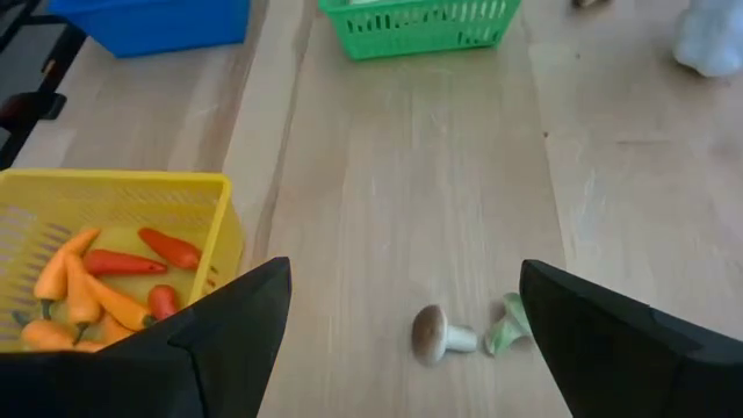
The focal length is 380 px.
If the left half of the photo were blacked out, could you still see the part of the yellow basket seen at <116, 199>?
no

Of right or left, which half of the picture lacks the part of the yellow basket seen at <116, 199>?
right

